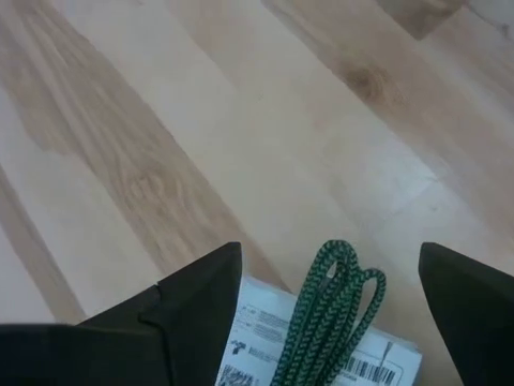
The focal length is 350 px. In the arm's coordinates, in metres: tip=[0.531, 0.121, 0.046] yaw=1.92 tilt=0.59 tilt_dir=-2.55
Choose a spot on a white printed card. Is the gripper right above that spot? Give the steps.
White printed card: at (260, 349)
Where the gripper would land: (337, 256)
Error right in the image ≈ -0.032 m
Error up in the image ≈ -0.036 m
Image right, in the arm's axes = (cos(yaw), sin(yaw)) = (cos(1.92), sin(1.92)) = (-0.342, 0.940)
Image up, in the arm's axes = (-sin(yaw), cos(yaw)) = (-0.940, -0.342)
Move = error right × image right + error up × image up = -0.032 × (-0.342, 0.940) + (-0.036) × (-0.940, -0.342) = (0.045, -0.018) m
New position = tip + move = (0.531, 0.121) + (0.045, -0.018) = (0.576, 0.103) m
Length of the move = √(0.045² + (-0.018)²) = 0.048 m
Lined up (within 0.02 m)? 0.048 ≥ 0.02, so no
